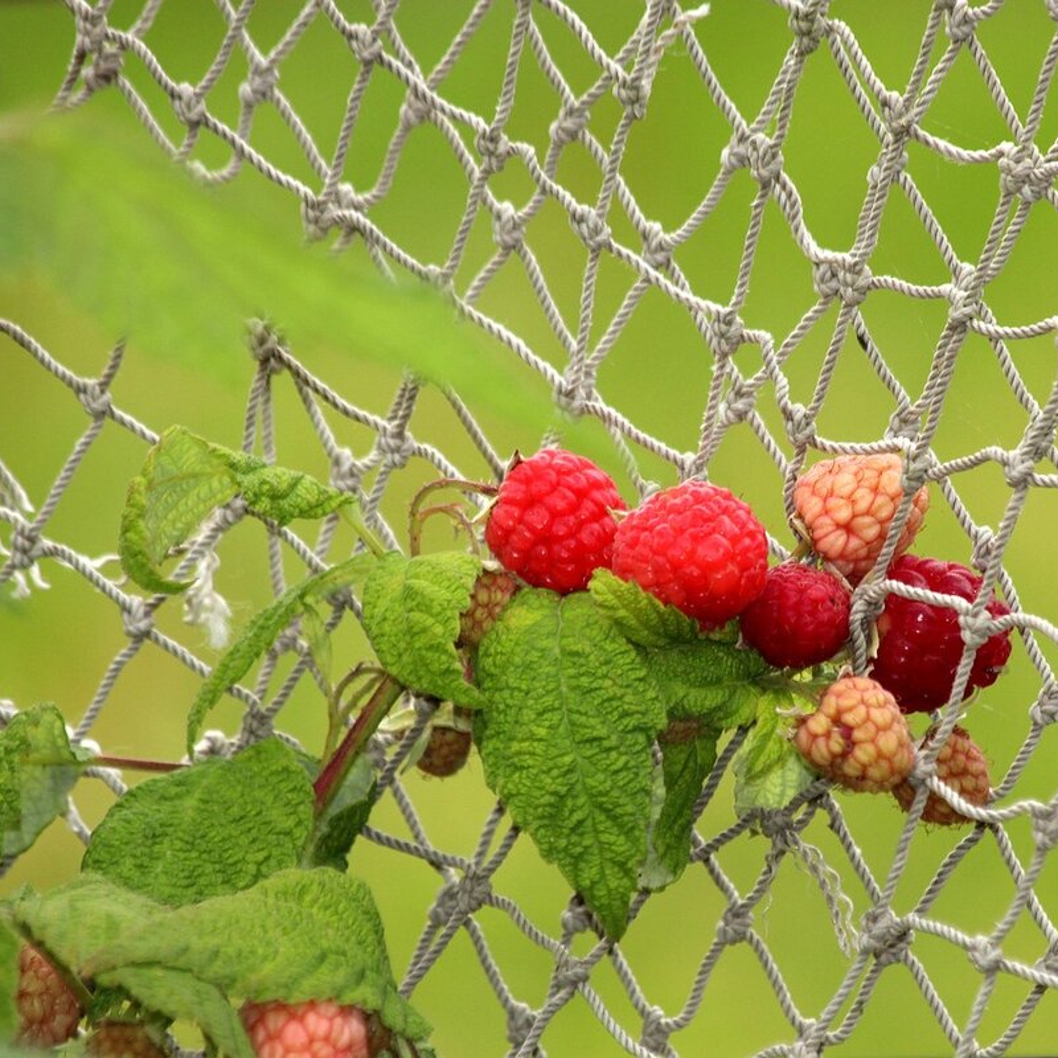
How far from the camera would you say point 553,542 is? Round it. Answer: 12 inches
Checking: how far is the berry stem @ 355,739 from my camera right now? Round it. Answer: 13 inches
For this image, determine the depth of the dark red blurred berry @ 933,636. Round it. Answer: 13 inches
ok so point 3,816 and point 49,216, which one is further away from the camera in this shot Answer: Point 3,816
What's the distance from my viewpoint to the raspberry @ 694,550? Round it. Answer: 12 inches
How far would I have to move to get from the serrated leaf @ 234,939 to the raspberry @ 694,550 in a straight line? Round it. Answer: 3 inches
